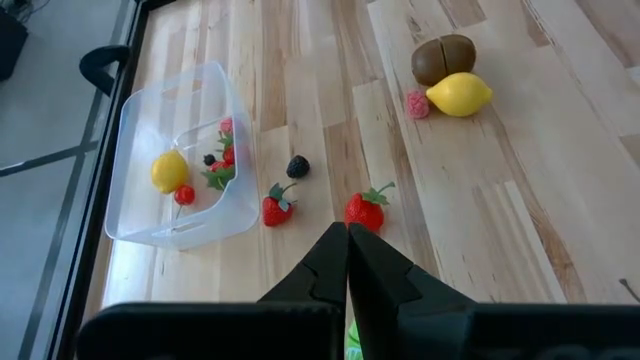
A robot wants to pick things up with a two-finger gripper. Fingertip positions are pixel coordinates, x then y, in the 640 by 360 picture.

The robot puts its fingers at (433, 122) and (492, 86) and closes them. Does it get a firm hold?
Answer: Yes

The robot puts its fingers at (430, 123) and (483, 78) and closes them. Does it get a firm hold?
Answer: Yes

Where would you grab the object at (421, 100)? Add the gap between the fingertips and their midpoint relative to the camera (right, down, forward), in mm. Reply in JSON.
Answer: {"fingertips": [[427, 122], [489, 80]], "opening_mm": 78, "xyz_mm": [141, -84, 332]}

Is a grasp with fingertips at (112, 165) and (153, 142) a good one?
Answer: Yes

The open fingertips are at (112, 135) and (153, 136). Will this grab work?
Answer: Yes

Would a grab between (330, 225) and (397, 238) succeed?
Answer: No

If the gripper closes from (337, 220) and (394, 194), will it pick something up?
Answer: Yes

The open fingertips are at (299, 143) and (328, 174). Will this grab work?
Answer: No

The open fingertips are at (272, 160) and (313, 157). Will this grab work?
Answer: No

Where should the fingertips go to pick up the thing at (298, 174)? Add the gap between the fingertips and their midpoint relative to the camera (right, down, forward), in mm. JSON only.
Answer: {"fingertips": [[287, 156], [313, 183]], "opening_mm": 50, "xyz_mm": [-25, -15, 360]}

